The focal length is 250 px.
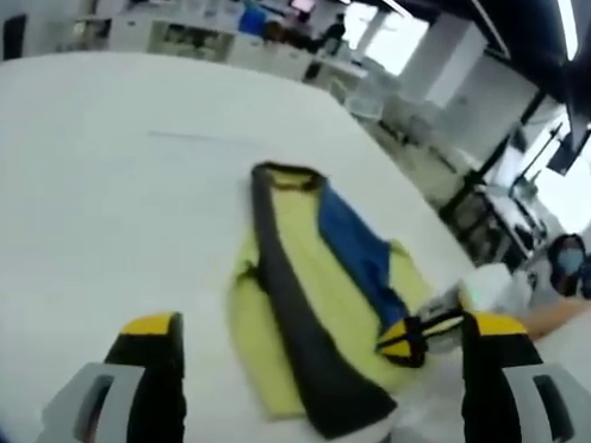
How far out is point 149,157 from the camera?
1.223 feet

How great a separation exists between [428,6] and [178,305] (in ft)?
20.084

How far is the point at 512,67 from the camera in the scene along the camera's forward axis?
259.4 centimetres

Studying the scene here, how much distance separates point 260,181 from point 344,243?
16.9 cm

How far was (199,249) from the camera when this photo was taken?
30.6 centimetres

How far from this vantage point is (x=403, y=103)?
119.45 inches

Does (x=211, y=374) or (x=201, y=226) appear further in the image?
(x=201, y=226)

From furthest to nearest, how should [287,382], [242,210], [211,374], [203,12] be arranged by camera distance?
[203,12], [242,210], [287,382], [211,374]

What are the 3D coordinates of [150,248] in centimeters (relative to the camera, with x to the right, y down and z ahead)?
(-18.0, 3.4, 27.5)

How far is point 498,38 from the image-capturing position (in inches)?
88.62

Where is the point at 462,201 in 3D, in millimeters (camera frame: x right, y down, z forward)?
(602, -66, 769)

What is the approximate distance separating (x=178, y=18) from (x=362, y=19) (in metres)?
5.327

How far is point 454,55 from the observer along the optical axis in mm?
2807

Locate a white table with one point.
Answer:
[86,168]

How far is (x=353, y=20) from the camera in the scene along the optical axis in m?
4.850

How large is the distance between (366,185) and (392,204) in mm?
81

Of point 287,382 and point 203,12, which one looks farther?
point 203,12

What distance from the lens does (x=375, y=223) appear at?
50.1cm
